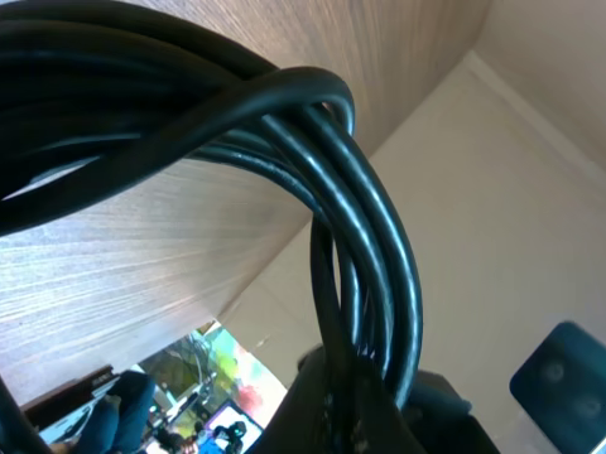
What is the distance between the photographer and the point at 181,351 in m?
2.363

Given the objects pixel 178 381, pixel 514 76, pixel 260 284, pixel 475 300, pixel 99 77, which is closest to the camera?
pixel 99 77

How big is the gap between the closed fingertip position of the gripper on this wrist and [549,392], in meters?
0.114

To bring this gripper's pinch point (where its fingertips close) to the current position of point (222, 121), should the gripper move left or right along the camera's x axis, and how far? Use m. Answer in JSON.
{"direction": "left", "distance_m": 0.021}

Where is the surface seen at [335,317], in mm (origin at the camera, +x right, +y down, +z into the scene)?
(8, 21, 93)

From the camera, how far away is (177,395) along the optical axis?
6.969 feet

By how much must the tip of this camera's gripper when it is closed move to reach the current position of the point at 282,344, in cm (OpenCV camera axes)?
(-5.1, 22.1, 79.5)

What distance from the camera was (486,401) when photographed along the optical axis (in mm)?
787

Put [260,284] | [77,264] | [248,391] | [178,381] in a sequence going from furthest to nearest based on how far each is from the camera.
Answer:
[248,391]
[178,381]
[260,284]
[77,264]

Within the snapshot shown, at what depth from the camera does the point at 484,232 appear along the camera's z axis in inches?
30.69

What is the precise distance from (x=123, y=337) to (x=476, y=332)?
24.93 inches

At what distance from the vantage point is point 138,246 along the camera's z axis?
1.110ft

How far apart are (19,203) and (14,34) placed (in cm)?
2.5

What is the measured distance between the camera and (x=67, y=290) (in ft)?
1.006

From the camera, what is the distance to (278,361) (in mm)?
891

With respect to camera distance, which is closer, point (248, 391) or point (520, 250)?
point (520, 250)

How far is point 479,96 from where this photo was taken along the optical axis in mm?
782

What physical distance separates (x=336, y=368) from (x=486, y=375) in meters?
0.836

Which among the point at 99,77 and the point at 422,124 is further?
the point at 422,124

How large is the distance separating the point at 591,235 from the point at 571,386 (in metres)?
0.738

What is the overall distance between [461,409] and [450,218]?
0.680 m

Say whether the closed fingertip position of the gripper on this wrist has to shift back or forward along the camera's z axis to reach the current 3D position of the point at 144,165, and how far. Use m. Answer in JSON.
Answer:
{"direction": "back", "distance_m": 0.028}

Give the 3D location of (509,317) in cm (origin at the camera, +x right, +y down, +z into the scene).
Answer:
(41.0, 17.9, 77.3)

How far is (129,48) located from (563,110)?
0.800 m

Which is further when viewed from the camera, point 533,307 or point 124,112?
point 533,307

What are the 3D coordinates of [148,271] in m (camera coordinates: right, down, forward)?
(-0.143, 0.042, 0.396)

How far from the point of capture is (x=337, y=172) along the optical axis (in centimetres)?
7.4
